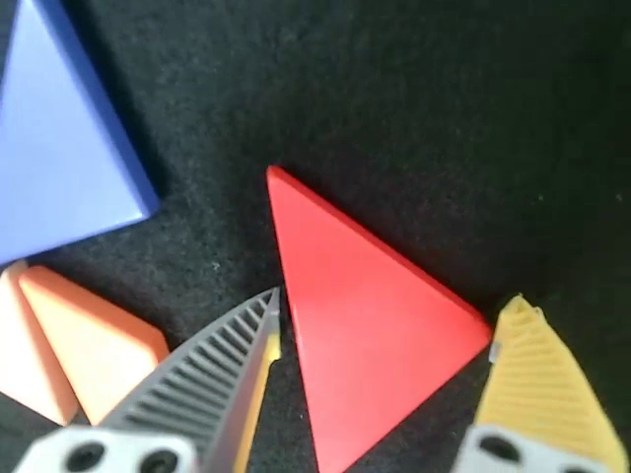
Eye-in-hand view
1. What's nearer the camera in this picture, the point at (282, 437) or the point at (612, 97)?
the point at (612, 97)
2. Quick one: depth of the point at (421, 384)?
around 11.7 cm
3. What's the distance from my viewpoint to the point at (375, 243)?
around 10.1 cm
4. Is the point at (372, 392) or is the point at (293, 26) the farther one from the camera?
the point at (372, 392)
5. What depth would a depth sensor at the camera report for the point at (229, 294)?
around 11.0 cm
6. Give the 3D distance separating the point at (282, 437) and the point at (375, 243).
around 6.6 cm
7. Not the pixel distance, the real one: how far is the point at (612, 97) from the point at (229, 294)?
around 9.2 cm
